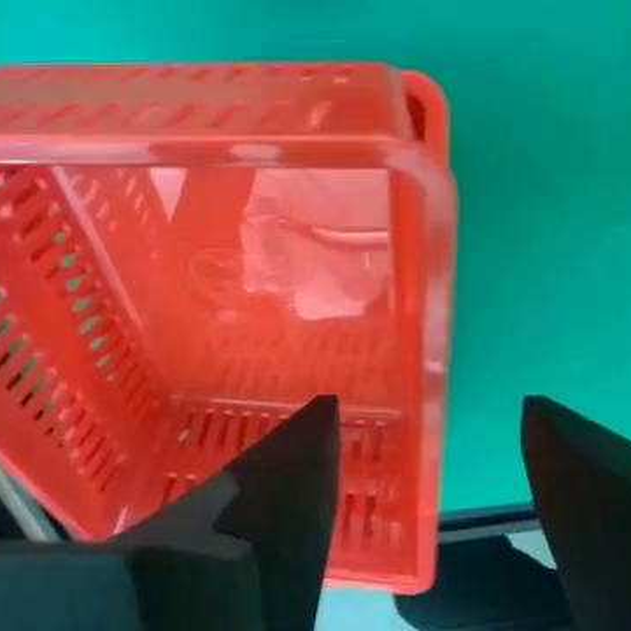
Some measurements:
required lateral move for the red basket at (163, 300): left
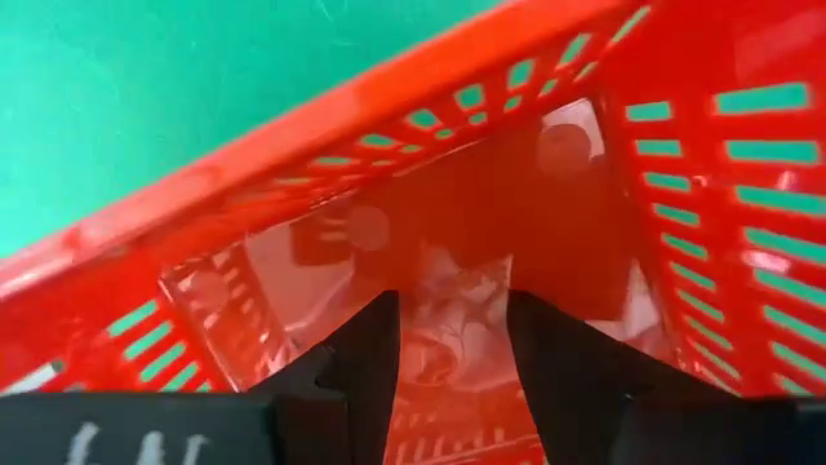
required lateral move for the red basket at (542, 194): right
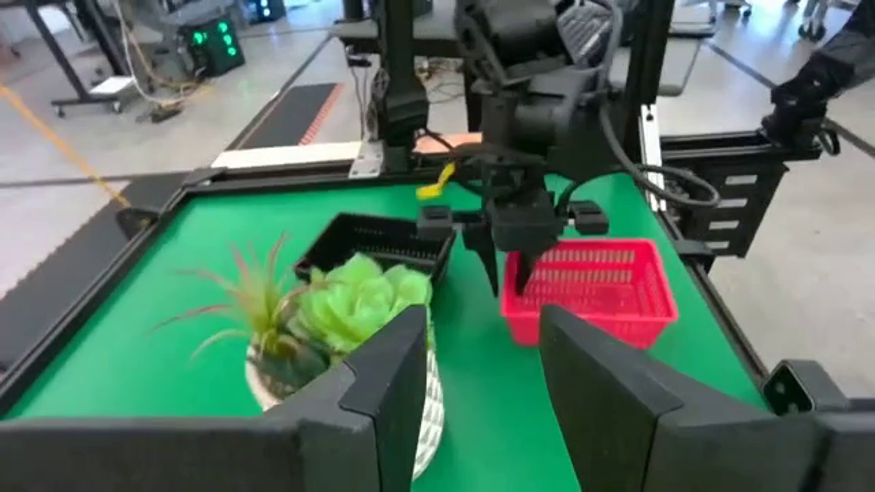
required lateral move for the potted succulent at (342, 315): left
